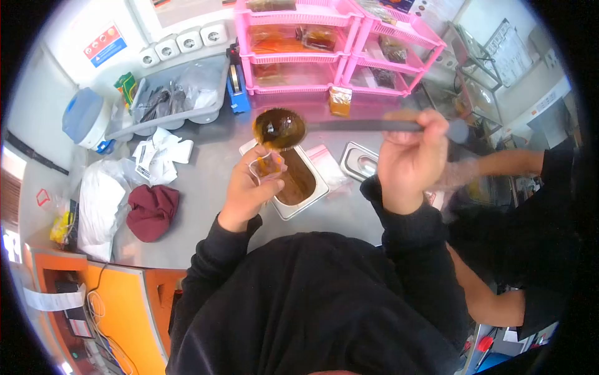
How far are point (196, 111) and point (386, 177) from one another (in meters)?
0.531

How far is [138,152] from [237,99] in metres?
0.389

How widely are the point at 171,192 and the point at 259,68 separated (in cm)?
53.5

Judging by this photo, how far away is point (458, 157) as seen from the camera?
0.424m

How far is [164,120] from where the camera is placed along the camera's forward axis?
1.633 feet

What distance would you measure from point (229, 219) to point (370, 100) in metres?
0.790

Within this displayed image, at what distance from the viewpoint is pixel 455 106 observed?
676 millimetres

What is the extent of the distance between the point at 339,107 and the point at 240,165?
480 millimetres

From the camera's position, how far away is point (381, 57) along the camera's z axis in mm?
479

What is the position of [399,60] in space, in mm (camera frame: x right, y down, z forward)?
(392, -482, 504)

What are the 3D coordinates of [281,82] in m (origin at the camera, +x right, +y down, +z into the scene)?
(-0.042, -0.394, 0.618)

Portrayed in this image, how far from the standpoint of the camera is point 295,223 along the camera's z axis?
59.1cm

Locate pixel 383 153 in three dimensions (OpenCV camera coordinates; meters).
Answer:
(0.103, -0.043, 0.200)

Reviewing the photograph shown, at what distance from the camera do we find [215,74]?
1.776 feet

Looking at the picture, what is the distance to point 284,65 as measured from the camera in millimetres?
610

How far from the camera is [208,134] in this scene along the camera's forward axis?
0.590 meters

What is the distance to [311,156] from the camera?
1.699 feet

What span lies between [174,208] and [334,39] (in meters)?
0.699
